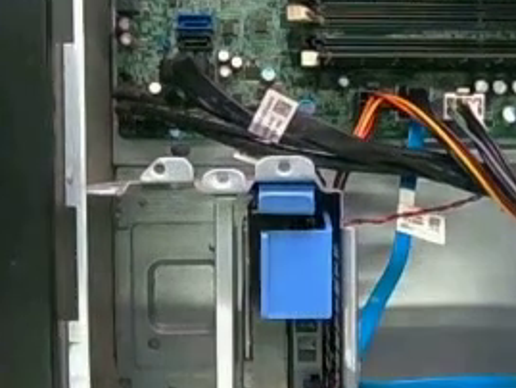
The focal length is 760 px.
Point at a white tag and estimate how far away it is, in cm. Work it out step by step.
Location: (275, 110)
Opposite edges: (262, 139), (284, 94)
Span in pixels = sqrt((284 - 262)^2 + (139 - 94)^2) = 50 px
Actual span: about 2.0 cm
Distance from the camera = focal length * actual span / span in pixels = 760 * 2.0 / 50 = 30.4 cm
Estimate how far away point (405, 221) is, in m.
0.32
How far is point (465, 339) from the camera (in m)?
0.39
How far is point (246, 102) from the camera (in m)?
0.36
